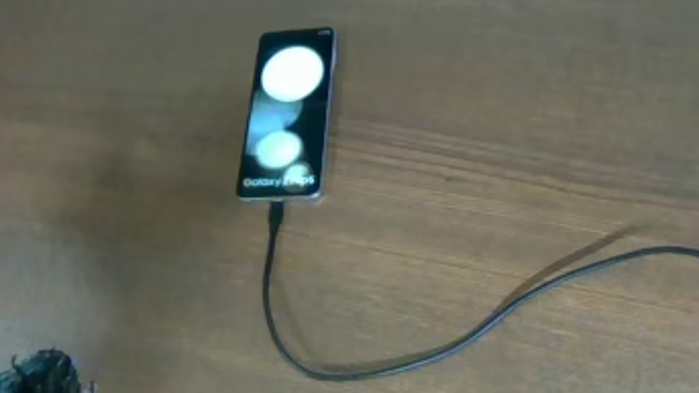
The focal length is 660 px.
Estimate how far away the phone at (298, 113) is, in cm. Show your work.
Actual size ~ 7.2 cm
Opposite edges: (250, 109), (329, 117)
Size in pixels = sqrt((329 - 250)**2 + (117 - 109)**2) = 79 px
Distance = focal length * actual size / size in pixels = 660 * 7.2 / 79 = 60.2 cm
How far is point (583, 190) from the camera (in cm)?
49.6
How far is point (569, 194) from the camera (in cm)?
49.6
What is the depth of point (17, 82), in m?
0.643
